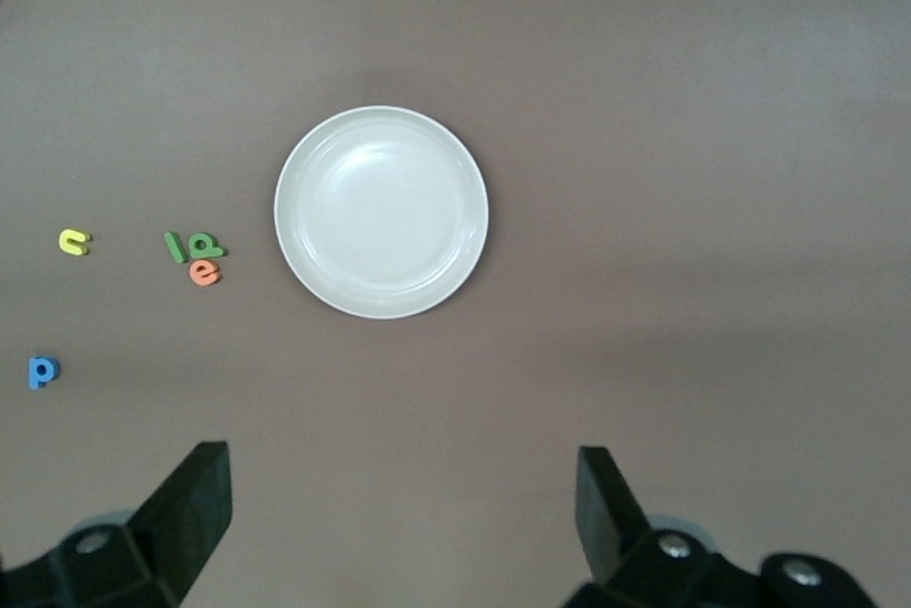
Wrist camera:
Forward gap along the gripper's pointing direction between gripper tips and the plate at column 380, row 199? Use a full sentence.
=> Depth-wise, along the approach, the plate at column 380, row 199 lies in front of the fingers by 41.3 cm.
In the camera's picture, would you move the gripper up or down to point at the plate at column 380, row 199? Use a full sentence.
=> In my own camera frame, to point at the plate at column 380, row 199 I have to go up.
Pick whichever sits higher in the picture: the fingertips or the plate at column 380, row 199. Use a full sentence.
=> In the picture, the plate at column 380, row 199 appears higher than the fingertips.
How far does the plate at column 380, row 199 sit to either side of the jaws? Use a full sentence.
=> Lining my fingers up with the plate at column 380, row 199 takes a sideways move of 5.0 cm to the left.
